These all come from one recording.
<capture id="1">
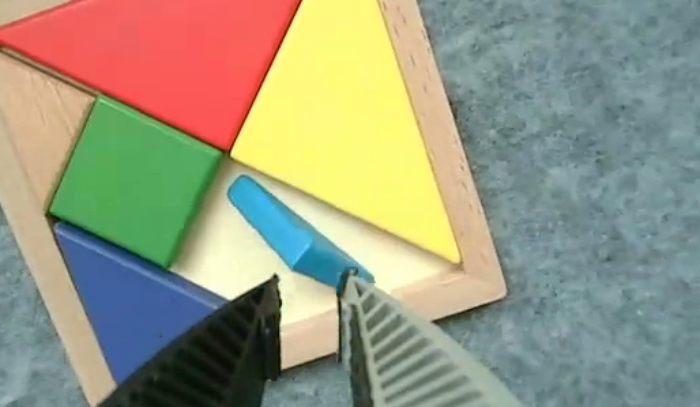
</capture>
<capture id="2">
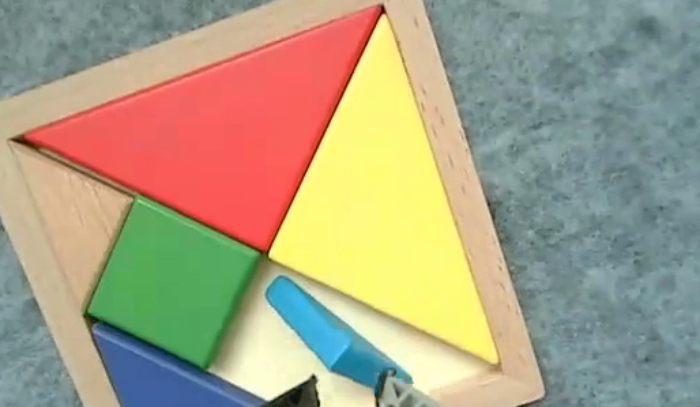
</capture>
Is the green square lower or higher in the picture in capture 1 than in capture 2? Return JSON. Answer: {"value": "higher"}
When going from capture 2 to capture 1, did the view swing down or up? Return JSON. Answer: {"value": "down"}
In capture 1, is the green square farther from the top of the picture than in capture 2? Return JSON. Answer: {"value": "no"}
